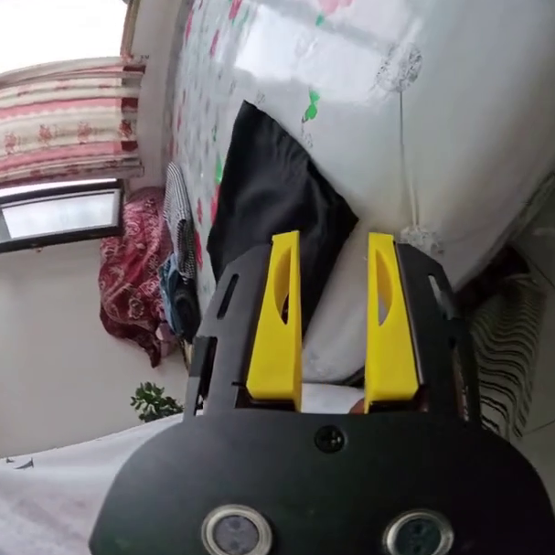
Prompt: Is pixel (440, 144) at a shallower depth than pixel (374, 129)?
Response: Yes.

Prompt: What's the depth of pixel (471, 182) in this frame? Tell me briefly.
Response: That's 8.7 cm.

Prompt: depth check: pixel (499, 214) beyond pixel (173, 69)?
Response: No.

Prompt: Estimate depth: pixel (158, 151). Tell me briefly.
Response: Depth: 165.9 cm.

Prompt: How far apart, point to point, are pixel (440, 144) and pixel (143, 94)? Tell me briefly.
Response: It comes to 188.1 cm.

